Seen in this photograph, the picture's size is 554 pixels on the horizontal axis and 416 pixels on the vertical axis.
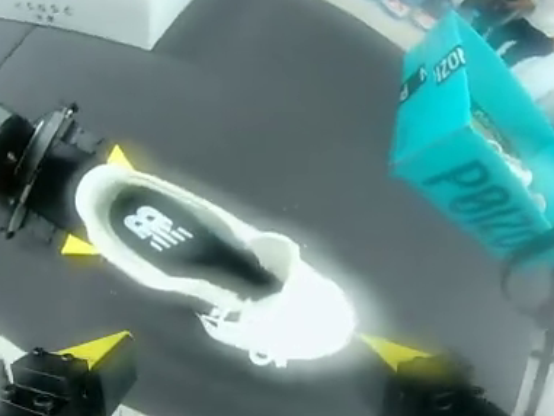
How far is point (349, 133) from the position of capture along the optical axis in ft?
1.37

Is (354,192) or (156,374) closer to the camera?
(156,374)

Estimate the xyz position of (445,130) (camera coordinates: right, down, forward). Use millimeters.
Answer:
(206, -96, 324)

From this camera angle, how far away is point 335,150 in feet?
1.32

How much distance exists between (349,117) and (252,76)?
0.15 metres

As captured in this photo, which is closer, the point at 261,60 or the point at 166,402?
the point at 166,402

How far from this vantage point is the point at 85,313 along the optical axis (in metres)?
0.26

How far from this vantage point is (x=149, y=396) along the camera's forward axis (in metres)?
0.26

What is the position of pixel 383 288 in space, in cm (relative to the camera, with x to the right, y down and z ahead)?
(14.2, 10.4, 37.9)

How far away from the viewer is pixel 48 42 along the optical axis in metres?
0.30

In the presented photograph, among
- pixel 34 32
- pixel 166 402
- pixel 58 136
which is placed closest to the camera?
pixel 58 136

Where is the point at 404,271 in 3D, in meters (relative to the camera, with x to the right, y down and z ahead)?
(0.181, 0.085, 0.398)

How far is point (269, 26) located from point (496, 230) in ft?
1.62

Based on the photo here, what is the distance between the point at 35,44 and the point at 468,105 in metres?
0.58

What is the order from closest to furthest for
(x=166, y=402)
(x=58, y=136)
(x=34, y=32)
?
1. (x=58, y=136)
2. (x=166, y=402)
3. (x=34, y=32)

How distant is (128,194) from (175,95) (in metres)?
0.16

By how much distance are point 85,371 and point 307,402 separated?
12.69 inches

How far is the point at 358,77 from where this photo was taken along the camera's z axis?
17.94 inches

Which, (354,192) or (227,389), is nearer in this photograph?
(227,389)

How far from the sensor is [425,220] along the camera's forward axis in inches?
17.03

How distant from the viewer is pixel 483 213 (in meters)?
0.40

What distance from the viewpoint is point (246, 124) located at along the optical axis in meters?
0.37

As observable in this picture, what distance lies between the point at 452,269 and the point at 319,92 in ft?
1.14
